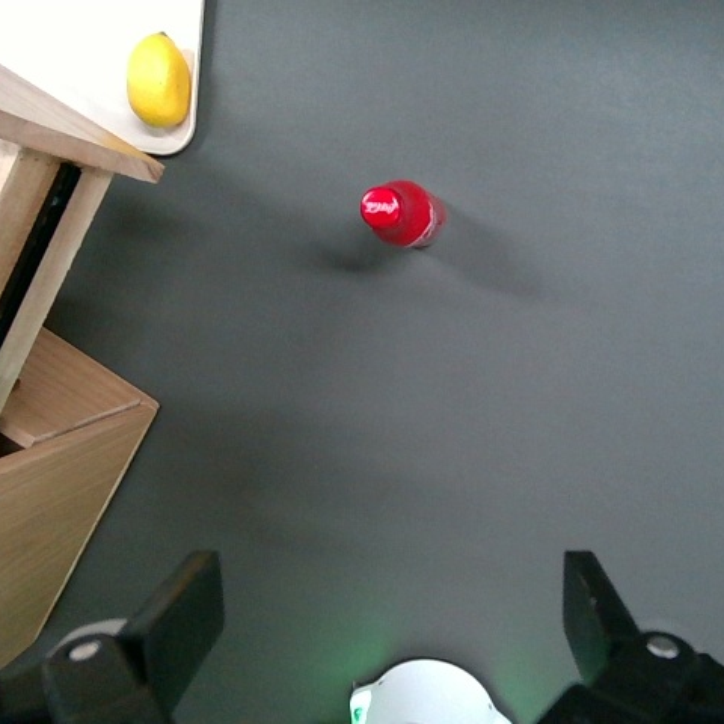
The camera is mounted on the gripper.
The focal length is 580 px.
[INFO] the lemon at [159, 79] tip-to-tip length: 0.083 m
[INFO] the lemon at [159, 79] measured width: 0.055 m
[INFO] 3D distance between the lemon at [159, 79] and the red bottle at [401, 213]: 0.310 m
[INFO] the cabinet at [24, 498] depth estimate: 0.485 m
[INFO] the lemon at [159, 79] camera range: 0.528 m
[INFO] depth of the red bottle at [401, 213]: 0.391 m
